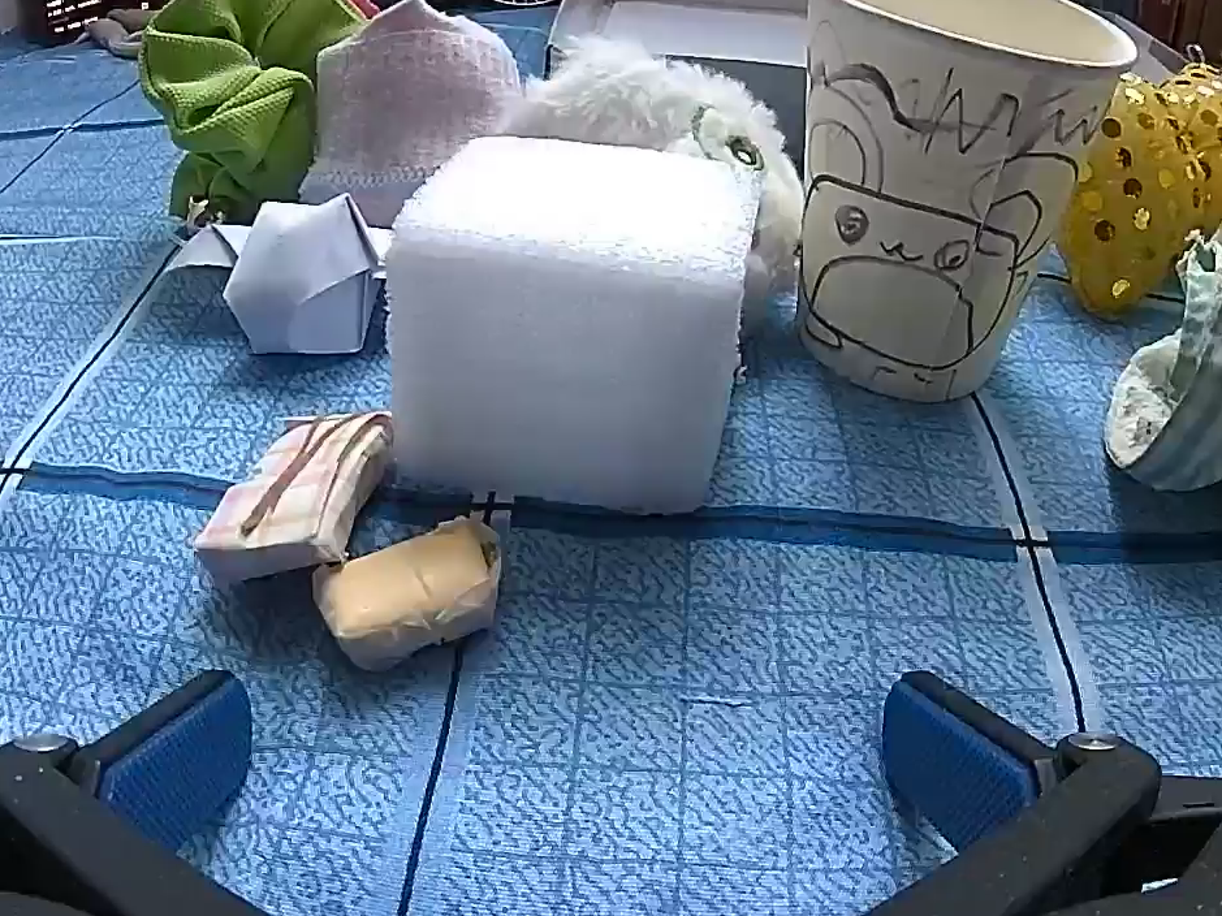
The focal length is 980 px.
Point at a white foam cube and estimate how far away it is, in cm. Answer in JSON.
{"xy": [568, 285], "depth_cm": 15.8}
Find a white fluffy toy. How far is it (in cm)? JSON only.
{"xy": [618, 96], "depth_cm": 22.5}
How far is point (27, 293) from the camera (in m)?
0.248
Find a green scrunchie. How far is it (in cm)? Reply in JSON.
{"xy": [228, 61], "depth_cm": 24.2}
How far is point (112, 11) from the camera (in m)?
0.483
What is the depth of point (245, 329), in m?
0.215
